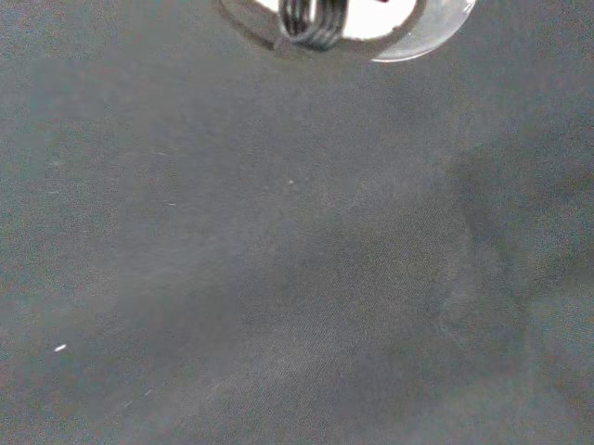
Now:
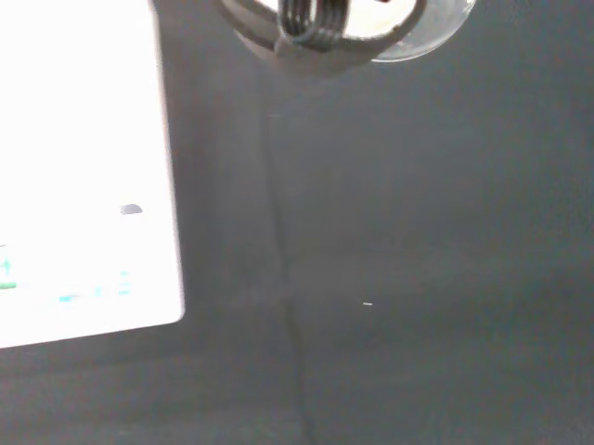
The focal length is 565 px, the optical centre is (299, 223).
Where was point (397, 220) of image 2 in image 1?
[100, 199]
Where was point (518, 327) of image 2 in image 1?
[297, 311]
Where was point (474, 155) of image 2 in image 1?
[200, 76]
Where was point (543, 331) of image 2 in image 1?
[332, 307]
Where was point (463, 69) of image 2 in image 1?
out of view
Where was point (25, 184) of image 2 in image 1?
out of view
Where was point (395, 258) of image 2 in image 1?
[105, 257]
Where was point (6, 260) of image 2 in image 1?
out of view
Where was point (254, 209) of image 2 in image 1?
out of view
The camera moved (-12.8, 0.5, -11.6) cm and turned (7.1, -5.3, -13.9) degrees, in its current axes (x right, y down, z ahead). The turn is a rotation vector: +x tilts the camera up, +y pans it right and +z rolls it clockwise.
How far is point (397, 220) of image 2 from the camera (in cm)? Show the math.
In image 1: (100, 199)
Lens distortion: small
Without the rotation = (100, 199) rotated by (-7.1, 5.3, 13.9) degrees = (160, 229)
Disparity in x = 160 − 397 = -237 px
Pixels from centre = 160 − 299 = -139 px
Depth = (focal length × move right − pixels from centre × move ahead) / disparity = (565 × (-12.8) − (-139) × (-11.6)) / (-237) = (-7232 − 1612.4) / (-237) = -8844.4 / (-237) = 37.3 cm
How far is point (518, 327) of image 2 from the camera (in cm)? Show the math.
In image 1: (297, 311)
Lens distortion: small
Without the rotation = (297, 311) rotated by (-7.1, 5.3, 13.9) degrees = (319, 387)
Disparity in x = 319 − 518 = -199 px
Pixels from centre = 319 − 299 = 20 px
Depth = (focal length × move right − pixels from centre × move ahead) / disparity = (565 × (-12.8) − 20 × (-11.6)) / (-199) = (-7232 − (-232)) / (-199) = -7000 / (-199) = 35.2 cm
